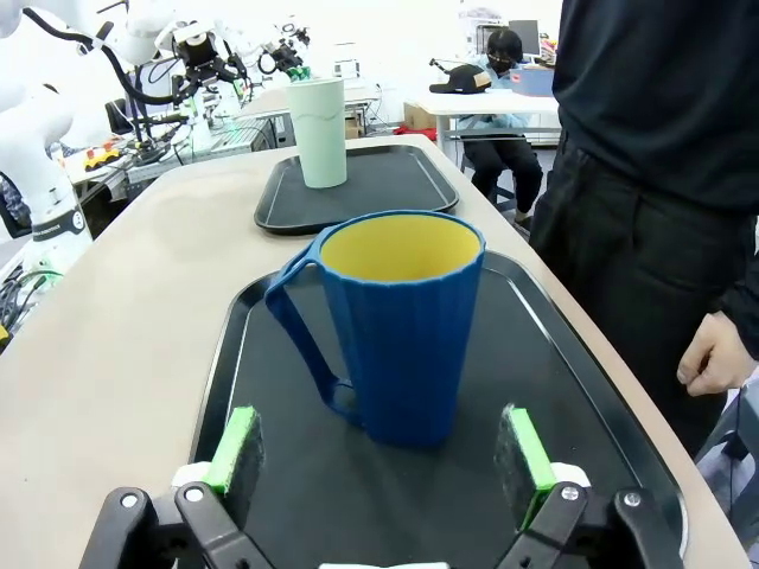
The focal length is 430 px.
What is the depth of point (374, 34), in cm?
411.2
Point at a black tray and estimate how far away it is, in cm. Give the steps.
Position in the image: (388, 177)
Endpoints: (259, 201), (443, 176)
Span in the image = √((443 - 259)² + (201 - 176)²) = 186 px
Real span ≈ 26.9 cm
Distance from the camera = focal length × real span / span in the image = 430 × 26.9 / 186 = 62.2 cm
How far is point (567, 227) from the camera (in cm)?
50.1
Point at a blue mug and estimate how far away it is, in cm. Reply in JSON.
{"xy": [399, 368], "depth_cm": 19.6}
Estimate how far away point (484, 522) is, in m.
0.20
